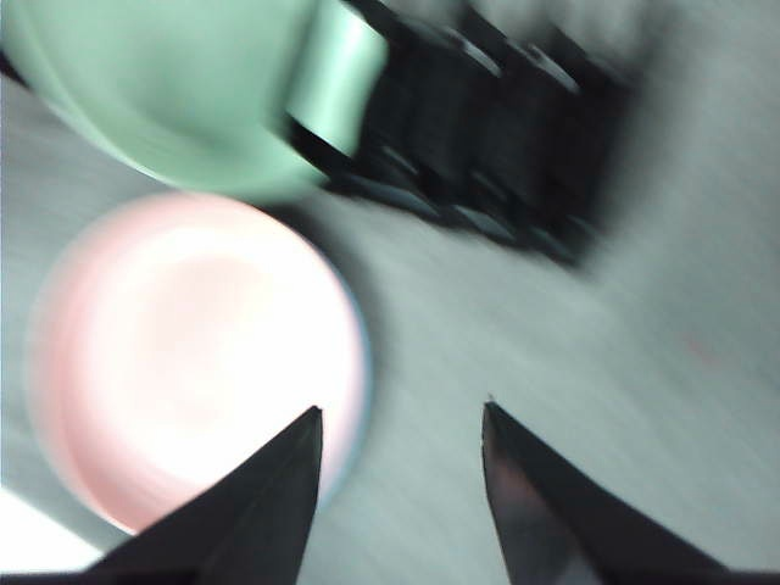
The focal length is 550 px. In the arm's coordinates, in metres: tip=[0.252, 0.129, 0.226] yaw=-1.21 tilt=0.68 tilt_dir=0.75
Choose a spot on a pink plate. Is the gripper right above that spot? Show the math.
Pink plate: pixel (195, 366)
Where the gripper would land: (503, 430)
Offset right in the picture ≈ -0.193 m
Offset up in the picture ≈ 0.039 m
Picture right, in the arm's axes = (cos(yaw), sin(yaw)) = (cos(-1.21), sin(-1.21)) = (0.353, -0.936)
Picture up, in the arm's axes = (-sin(yaw), cos(yaw)) = (0.936, 0.353)
Move = offset right × picture right + offset up × picture up = -0.193 × (0.353, -0.936) + 0.039 × (0.936, 0.353) = (-0.032, 0.194) m
New position = tip + move = (0.252, 0.129) + (-0.032, 0.194) = (0.220, 0.323) m
Length of the move = √((-0.032)² + 0.194²) = 0.197 m
Lined up (within 0.02 m)? 0.197 ≥ 0.02, so no
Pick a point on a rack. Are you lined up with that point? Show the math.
Rack: pixel (488, 134)
Where the gripper would land: (503, 430)
Offset right in the picture ≈ 0.001 m
Offset up in the picture ≈ 0.164 m
Picture right, in the arm's axes = (cos(yaw), sin(yaw)) = (cos(-1.21), sin(-1.21)) = (0.353, -0.936)
Picture up, in the arm's axes = (-sin(yaw), cos(yaw)) = (0.936, 0.353)
Move = offset right × picture right + offset up × picture up = 0.001 × (0.353, -0.936) + 0.164 × (0.936, 0.353) = (0.154, 0.057) m
New position = tip + move = (0.252, 0.129) + (0.154, 0.057) = (0.406, 0.186) m
Length of the move = √(0.154² + 0.057²) = 0.164 m
Lined up (within 0.02 m)? 0.164 ≥ 0.02, so no
